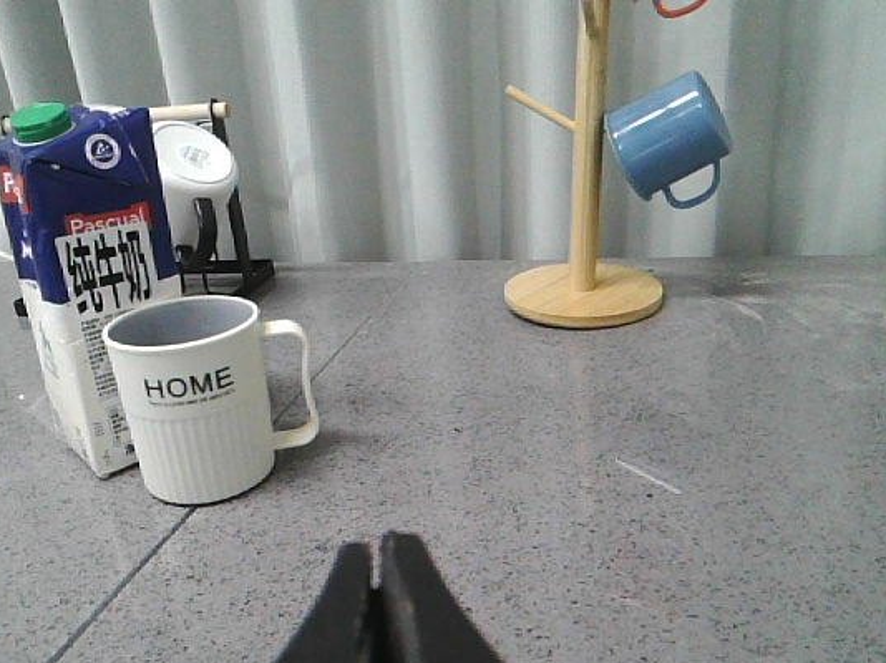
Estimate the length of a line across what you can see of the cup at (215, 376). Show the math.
Physical size ≈ 11.4 cm
Endpoints: (194, 297), (246, 489)
Apparent size = √((246 − 194)² + (489 − 297)²) = 199 px
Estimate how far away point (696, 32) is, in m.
0.69
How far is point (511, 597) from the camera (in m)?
0.36
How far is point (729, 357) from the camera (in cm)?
55.9
